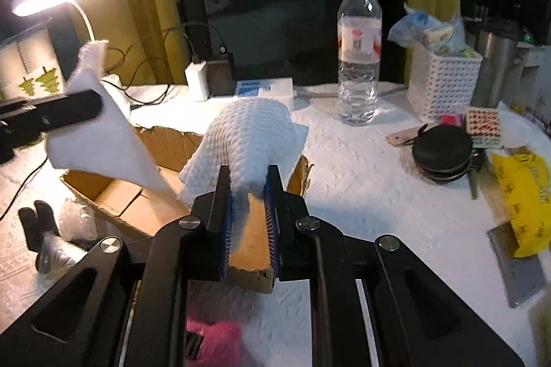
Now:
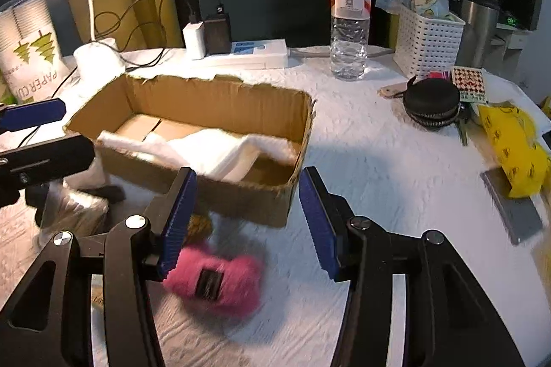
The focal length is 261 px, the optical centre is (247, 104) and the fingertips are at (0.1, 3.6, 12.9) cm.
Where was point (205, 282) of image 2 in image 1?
[186, 342]
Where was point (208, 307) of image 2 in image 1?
[188, 363]
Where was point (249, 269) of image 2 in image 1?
[229, 334]
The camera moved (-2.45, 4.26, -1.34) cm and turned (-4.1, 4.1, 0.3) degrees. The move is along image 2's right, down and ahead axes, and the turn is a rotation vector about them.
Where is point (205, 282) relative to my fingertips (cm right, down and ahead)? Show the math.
Match in image 1: (186, 342)
Lens distortion: too large to triangulate
Estimated depth ≈ 14.9 cm
Right of the camera ≈ -2.9 cm
Down from the camera ≈ 12.4 cm
From the fingertips = (right, down, depth) - fingertips = (-2.9, 12.4, 14.9) - (0.1, 3.6, 12.9) = (-3.0, 8.8, 2.0) cm
Would the fingertips close on that exact spot? no
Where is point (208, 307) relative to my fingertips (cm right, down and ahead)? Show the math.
Match in image 1: (188, 363)
Lens distortion: too large to triangulate
Estimated depth ≈ 13.9 cm
Right of the camera ≈ -2.7 cm
Down from the camera ≈ 14.1 cm
From the fingertips = (right, down, depth) - fingertips = (-2.7, 14.1, 13.9) - (0.1, 3.6, 12.9) = (-2.8, 10.5, 1.0) cm
Would the fingertips close on that exact spot? no
